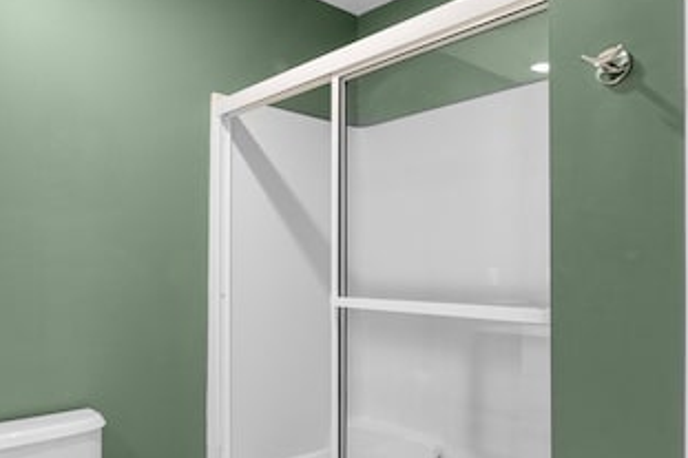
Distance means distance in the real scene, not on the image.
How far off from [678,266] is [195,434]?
1904mm

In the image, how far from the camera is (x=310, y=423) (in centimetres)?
239

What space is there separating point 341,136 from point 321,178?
0.42 metres

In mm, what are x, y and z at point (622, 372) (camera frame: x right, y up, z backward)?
(486, -252, -976)

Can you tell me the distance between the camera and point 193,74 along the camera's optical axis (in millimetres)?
2321

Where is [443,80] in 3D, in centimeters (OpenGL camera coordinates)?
(31, 45, -179)

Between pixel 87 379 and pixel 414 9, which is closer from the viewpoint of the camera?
pixel 87 379

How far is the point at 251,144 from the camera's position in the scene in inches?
95.4

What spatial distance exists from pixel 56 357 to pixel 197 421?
24.0 inches

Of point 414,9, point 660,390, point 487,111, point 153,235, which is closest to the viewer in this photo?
point 660,390

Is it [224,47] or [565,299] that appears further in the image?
[224,47]

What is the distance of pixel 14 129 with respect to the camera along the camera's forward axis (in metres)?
1.90

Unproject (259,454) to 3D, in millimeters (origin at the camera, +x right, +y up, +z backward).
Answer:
(-351, -949, -2347)

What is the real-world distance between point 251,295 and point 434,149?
101cm

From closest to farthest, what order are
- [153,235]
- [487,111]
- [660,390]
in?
[660,390]
[487,111]
[153,235]

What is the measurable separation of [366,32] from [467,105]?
130 centimetres

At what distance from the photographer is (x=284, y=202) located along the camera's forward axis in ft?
8.12

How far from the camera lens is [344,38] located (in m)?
2.90

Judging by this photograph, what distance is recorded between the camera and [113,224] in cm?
208

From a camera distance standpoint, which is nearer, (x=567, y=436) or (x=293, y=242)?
(x=567, y=436)

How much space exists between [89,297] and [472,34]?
60.0 inches

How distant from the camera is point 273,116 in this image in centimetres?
242

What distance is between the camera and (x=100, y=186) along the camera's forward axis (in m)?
2.06
